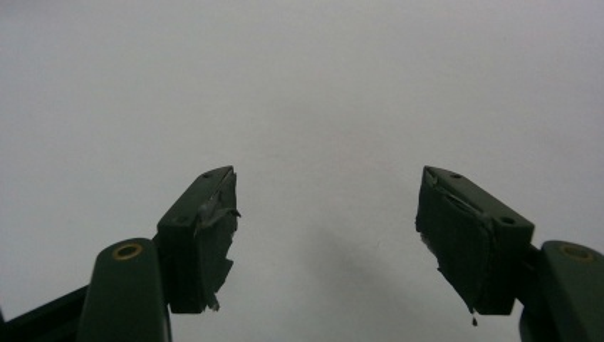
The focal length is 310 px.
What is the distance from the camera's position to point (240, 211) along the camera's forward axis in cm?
15.9

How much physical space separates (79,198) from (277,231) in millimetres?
105

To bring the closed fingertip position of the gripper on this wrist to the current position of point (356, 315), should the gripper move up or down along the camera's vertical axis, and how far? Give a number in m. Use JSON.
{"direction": "down", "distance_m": 0.057}

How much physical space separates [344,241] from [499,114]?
0.136m

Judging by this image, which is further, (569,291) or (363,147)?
(363,147)

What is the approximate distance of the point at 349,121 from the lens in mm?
191

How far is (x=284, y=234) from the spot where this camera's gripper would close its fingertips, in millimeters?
51

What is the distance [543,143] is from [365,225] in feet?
0.420

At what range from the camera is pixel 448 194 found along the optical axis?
3.31 inches

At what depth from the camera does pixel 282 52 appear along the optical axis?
22.3 cm

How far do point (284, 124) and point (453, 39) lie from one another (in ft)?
0.508

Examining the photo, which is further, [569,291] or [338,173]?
[338,173]

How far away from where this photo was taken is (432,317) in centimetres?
13.6

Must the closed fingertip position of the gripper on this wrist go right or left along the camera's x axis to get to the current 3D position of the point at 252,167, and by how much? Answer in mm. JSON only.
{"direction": "left", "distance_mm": 36}

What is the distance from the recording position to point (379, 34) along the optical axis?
0.236 metres

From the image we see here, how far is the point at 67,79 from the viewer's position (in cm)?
20.5

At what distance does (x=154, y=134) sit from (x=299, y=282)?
12.0cm

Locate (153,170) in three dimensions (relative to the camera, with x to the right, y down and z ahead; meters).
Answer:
(-0.082, 0.000, 0.171)

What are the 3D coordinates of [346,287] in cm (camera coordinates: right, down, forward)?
(2.1, 5.3, 14.1)

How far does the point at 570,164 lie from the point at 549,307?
16.7 cm

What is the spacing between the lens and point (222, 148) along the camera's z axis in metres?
0.179

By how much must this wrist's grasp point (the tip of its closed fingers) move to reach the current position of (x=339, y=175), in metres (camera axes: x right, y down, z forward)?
(0.012, -0.004, 0.059)

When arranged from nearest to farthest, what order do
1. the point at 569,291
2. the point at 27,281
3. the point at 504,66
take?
the point at 569,291
the point at 27,281
the point at 504,66

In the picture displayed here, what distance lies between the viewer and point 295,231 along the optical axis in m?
0.154

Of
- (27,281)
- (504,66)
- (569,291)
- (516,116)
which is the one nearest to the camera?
(569,291)

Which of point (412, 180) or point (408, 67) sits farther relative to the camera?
point (408, 67)

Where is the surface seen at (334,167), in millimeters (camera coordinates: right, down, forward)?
(18, -2, 174)
